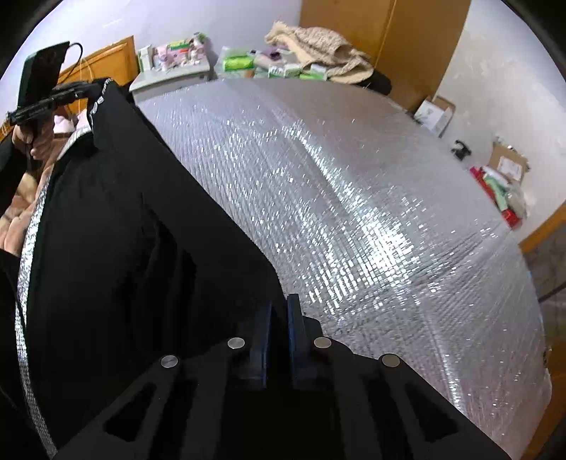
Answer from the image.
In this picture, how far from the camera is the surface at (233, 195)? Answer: About 7.2 inches
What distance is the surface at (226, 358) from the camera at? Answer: About 2.6 inches
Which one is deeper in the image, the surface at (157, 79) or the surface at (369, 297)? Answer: The surface at (157, 79)
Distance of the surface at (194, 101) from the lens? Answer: About 11.1 inches
